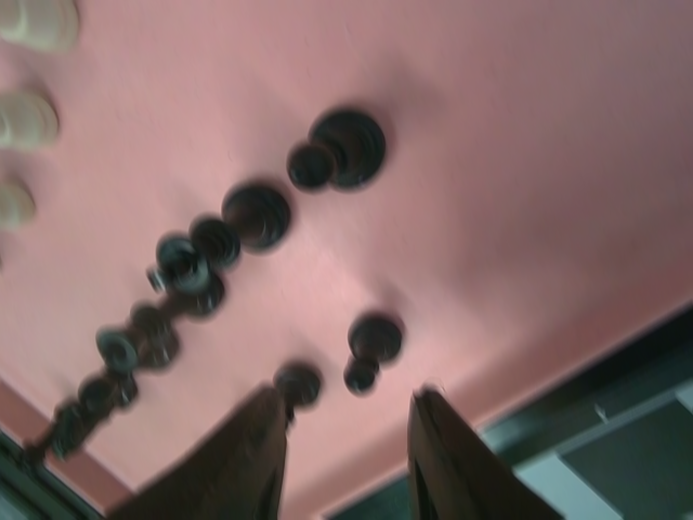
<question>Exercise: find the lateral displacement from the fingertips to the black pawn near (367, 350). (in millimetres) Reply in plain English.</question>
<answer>Close to 4 mm to the right.</answer>
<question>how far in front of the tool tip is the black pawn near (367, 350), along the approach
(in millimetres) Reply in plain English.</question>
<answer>24 mm forward.</answer>
